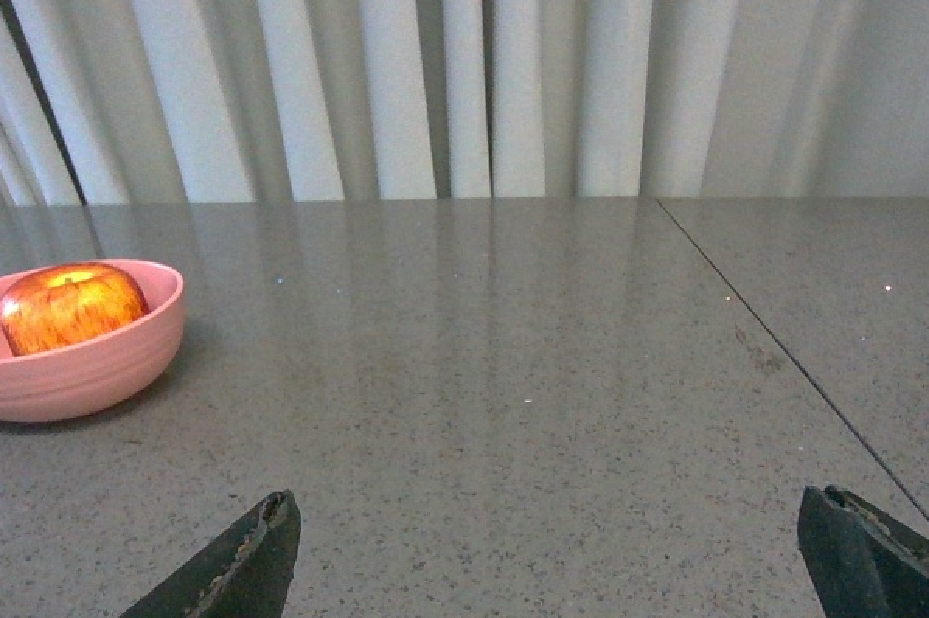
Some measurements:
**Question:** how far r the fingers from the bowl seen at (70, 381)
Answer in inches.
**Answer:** 11 in.

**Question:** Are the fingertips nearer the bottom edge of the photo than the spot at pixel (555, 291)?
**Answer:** Yes.

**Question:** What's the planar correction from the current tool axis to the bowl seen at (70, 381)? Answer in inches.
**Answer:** Left: 8 in and down: 3 in.

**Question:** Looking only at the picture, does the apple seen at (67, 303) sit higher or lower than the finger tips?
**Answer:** Higher.

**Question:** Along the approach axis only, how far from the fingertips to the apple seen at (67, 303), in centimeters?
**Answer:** 23 cm.

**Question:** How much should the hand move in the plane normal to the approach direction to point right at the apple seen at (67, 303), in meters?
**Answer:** Left: 0.23 m and down: 0.07 m.

